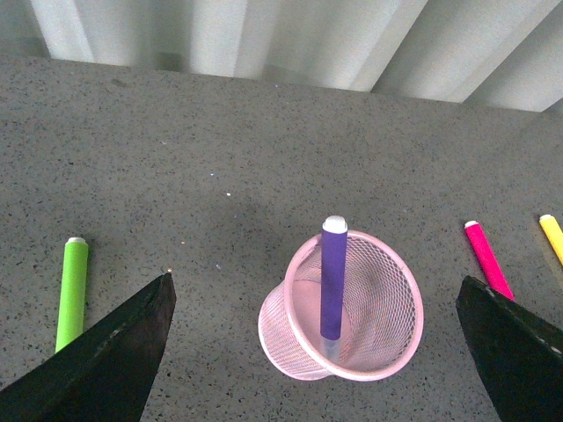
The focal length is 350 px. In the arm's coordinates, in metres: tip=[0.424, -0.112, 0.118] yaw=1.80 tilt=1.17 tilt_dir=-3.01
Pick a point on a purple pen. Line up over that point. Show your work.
Purple pen: at (335, 228)
Going straight down, the gripper lands at: (225, 397)
Gap right in the image ≈ 0.040 m
Gap up in the image ≈ 0.073 m
Image right, in the arm's axes = (cos(yaw), sin(yaw)) = (cos(1.80), sin(1.80)) = (-0.227, 0.974)
Image up, in the arm's axes = (-sin(yaw), cos(yaw)) = (-0.974, -0.227)
Move = gap right × image right + gap up × image up = 0.040 × (-0.227, 0.974) + 0.073 × (-0.974, -0.227) = (-0.080, 0.022) m
New position = tip + move = (0.424, -0.112) + (-0.080, 0.022) = (0.344, -0.090) m
Length of the move = √((-0.080)² + 0.022²) = 0.083 m
Lined up before moving (within 0.02 m)? 0.083 ≥ 0.02, so no
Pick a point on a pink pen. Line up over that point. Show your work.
Pink pen: at (484, 251)
Going straight down, the gripper lands at: (225, 397)
Gap right in the image ≈ 0.259 m
Gap up in the image ≈ 0.151 m
Image right, in the arm's axes = (cos(yaw), sin(yaw)) = (cos(1.80), sin(1.80)) = (-0.227, 0.974)
Image up, in the arm's axes = (-sin(yaw), cos(yaw)) = (-0.974, -0.227)
Move = gap right × image right + gap up × image up = 0.259 × (-0.227, 0.974) + 0.151 × (-0.974, -0.227) = (-0.206, 0.218) m
New position = tip + move = (0.424, -0.112) + (-0.206, 0.218) = (0.218, 0.106) m
Length of the move = √((-0.206)² + 0.218²) = 0.300 m
Lined up before moving (within 0.02 m)? 0.300 ≥ 0.02, so no
